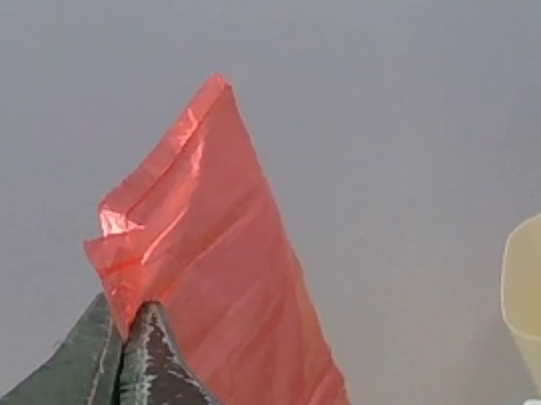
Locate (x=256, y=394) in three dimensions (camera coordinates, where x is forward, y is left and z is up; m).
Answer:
(0.175, 0.004, -0.043)

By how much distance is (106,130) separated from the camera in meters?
0.610

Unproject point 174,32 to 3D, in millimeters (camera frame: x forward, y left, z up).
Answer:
(645, 81, 142)

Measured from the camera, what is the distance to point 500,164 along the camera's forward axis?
2.964ft

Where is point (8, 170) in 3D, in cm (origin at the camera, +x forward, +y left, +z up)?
(56.4, 19.6, 2.4)

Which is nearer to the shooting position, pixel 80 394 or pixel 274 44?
pixel 80 394

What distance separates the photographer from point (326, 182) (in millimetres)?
764

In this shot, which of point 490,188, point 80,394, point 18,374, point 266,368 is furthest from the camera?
point 490,188

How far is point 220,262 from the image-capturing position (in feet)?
0.551

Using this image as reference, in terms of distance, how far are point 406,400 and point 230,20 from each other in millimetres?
442

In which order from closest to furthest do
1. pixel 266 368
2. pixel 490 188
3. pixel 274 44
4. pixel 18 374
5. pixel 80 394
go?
pixel 80 394
pixel 266 368
pixel 18 374
pixel 274 44
pixel 490 188

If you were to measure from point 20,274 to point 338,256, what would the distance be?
0.327m

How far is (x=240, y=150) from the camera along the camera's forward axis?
180mm

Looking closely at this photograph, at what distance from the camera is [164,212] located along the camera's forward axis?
154 mm

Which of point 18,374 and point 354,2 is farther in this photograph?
point 354,2

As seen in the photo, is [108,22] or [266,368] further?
[108,22]

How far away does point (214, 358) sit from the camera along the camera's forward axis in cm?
16.2

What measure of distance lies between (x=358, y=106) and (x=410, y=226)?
14.4 centimetres

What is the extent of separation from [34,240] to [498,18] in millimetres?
571

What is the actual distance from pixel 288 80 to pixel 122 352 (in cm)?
63.0

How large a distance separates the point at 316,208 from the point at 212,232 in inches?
23.44

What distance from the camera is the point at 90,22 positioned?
23.54 inches

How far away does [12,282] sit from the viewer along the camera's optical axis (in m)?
0.575
